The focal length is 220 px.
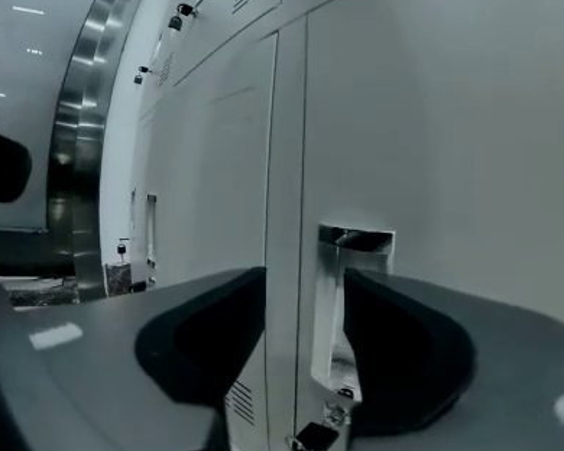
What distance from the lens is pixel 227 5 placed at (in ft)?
0.590

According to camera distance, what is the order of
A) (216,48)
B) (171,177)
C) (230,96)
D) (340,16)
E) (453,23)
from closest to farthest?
(453,23), (340,16), (230,96), (216,48), (171,177)

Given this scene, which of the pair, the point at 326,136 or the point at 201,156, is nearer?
the point at 326,136

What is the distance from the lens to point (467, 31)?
0.159 ft

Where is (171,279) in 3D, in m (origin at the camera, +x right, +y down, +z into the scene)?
(-0.152, 0.080, 0.300)

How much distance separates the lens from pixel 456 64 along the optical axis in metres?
0.057

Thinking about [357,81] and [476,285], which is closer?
[476,285]

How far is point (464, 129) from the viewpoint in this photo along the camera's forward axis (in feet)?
0.206

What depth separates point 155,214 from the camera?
1.119 feet

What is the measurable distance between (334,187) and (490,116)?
0.079 metres

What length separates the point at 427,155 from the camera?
2.99 inches

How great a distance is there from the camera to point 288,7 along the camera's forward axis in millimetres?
116

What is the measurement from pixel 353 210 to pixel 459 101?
6.9 centimetres

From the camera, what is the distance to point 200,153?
21.6cm

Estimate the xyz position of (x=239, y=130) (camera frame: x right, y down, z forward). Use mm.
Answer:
(-36, -75, 165)

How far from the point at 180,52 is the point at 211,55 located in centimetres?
16.4

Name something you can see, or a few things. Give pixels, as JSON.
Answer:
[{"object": "key", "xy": [310, 435]}]

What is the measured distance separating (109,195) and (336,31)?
655 millimetres
